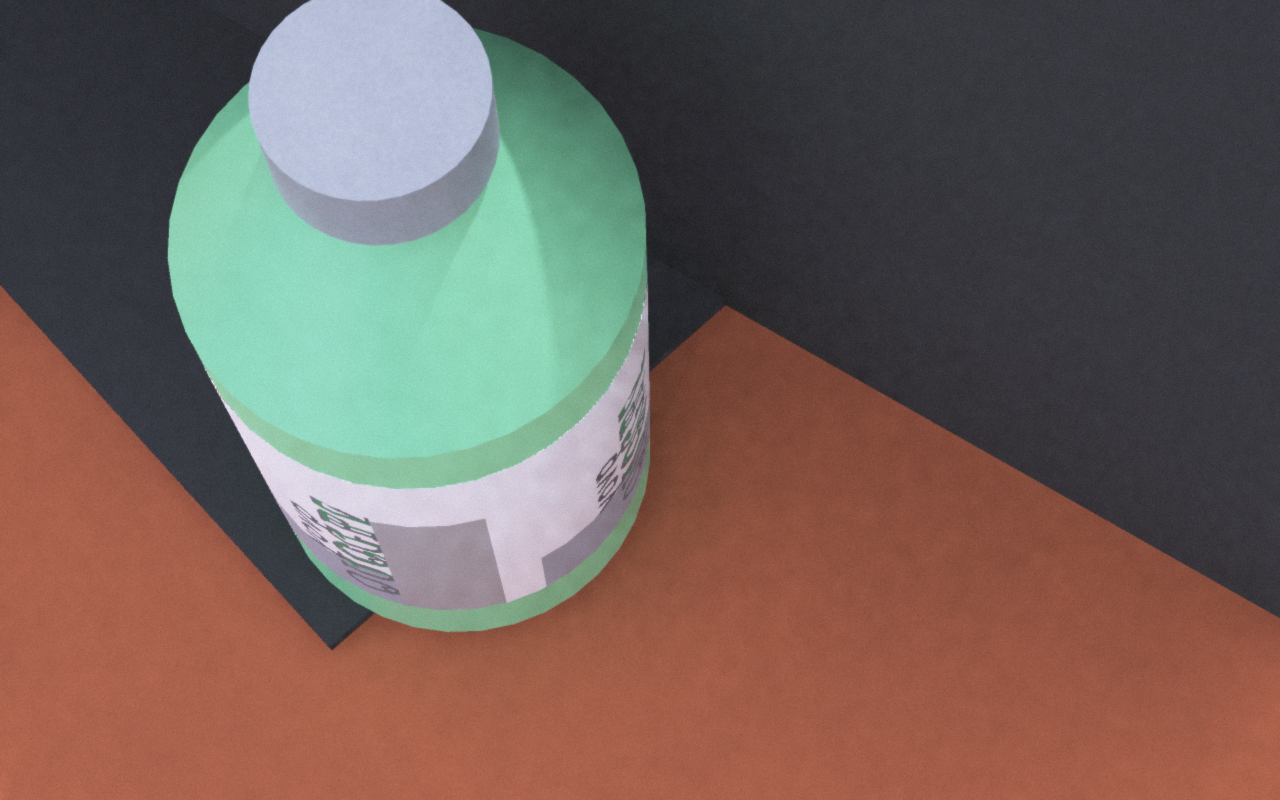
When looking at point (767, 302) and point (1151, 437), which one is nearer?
point (1151, 437)

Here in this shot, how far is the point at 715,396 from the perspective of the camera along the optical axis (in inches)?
15.88

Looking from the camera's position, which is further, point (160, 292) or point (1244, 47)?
point (160, 292)

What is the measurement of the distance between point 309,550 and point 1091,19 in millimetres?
174

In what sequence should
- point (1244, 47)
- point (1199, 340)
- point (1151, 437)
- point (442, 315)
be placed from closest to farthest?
point (1244, 47) < point (442, 315) < point (1199, 340) < point (1151, 437)

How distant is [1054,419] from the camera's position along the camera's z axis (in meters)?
0.369

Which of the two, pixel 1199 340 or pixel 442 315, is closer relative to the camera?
pixel 442 315

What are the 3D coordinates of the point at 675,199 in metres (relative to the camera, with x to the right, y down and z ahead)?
(0.006, -0.035, 0.381)

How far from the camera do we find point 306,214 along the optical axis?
0.275 metres

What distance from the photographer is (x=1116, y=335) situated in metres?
0.330

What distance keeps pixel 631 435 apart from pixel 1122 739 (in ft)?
0.345

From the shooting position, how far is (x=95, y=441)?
40.1 cm

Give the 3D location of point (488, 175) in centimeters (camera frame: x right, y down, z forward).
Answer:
(-1.9, -2.8, 27.9)

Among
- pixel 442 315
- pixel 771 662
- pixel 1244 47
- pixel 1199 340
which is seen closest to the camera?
pixel 1244 47

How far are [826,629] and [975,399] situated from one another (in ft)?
0.158

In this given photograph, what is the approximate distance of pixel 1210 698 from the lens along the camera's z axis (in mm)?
383

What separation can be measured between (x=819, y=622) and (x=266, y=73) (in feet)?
0.530

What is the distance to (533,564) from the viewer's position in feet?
1.172

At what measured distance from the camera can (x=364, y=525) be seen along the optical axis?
1.082ft

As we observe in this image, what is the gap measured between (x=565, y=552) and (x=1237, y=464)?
0.108 m

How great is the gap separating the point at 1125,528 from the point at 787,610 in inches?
2.45

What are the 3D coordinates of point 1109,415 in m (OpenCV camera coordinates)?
(0.076, 0.003, 0.356)

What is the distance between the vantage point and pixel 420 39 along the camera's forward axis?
0.272 meters
